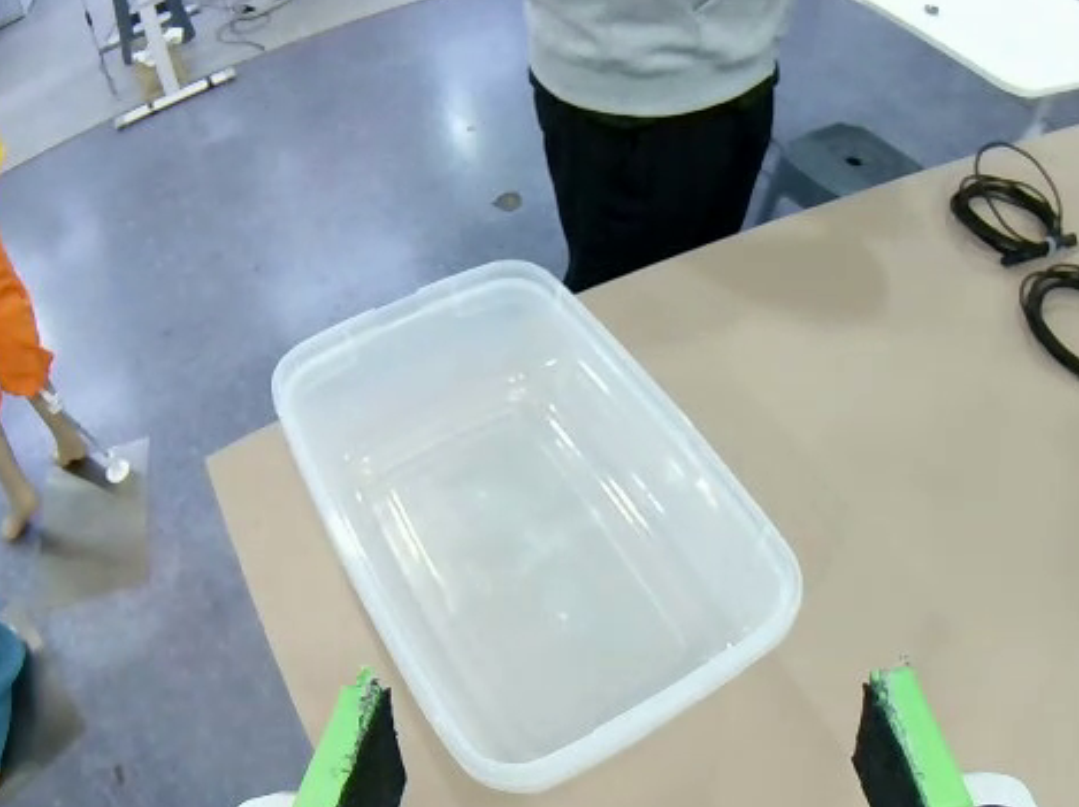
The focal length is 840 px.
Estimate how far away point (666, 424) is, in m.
0.499
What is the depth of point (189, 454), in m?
1.699
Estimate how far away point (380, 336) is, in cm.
54.5
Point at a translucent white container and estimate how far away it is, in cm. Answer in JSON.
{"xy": [564, 569], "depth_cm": 56.5}
